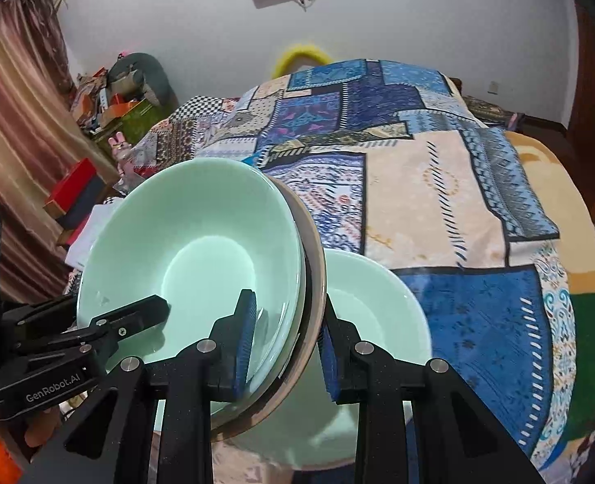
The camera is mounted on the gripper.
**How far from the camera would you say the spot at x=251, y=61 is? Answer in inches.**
48.7

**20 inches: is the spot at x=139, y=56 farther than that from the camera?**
Yes.

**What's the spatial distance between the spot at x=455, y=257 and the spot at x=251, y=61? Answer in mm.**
1567

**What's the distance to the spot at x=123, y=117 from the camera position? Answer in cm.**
109.3

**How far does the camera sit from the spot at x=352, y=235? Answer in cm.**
26.1

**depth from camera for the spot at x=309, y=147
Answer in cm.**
37.9

